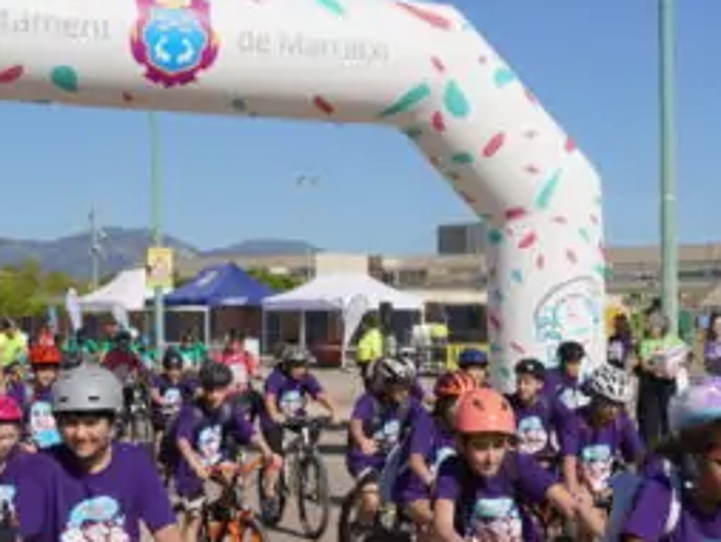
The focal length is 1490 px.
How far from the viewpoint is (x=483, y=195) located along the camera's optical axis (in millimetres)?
16317

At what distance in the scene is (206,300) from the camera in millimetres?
33263

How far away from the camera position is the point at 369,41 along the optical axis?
15381 mm

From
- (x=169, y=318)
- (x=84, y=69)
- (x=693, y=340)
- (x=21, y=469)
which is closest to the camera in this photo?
(x=21, y=469)

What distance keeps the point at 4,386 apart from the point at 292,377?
4.17 metres

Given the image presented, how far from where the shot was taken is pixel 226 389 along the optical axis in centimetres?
1146

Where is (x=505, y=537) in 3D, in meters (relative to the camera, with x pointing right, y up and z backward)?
(0.66, -1.21, -6.68)

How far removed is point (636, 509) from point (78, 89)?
1155 centimetres

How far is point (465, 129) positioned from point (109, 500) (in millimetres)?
10563

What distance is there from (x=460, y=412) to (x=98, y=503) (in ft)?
5.31

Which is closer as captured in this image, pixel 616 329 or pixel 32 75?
pixel 32 75

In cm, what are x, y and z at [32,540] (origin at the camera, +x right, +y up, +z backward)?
(-120, -101, -572)

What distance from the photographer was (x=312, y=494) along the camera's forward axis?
14.1 m

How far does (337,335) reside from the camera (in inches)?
2475

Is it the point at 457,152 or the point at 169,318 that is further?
the point at 169,318

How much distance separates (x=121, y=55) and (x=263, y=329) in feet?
158

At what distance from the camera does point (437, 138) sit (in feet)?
52.6

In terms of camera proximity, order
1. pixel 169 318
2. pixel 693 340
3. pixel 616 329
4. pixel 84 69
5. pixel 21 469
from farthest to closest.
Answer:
pixel 169 318 > pixel 693 340 > pixel 616 329 > pixel 84 69 > pixel 21 469

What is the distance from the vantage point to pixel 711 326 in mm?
18544

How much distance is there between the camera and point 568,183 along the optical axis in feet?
53.0

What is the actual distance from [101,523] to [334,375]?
4083cm

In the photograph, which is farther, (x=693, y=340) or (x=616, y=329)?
(x=693, y=340)

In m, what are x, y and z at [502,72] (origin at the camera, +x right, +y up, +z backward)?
(1.53, 2.12, -15.99)
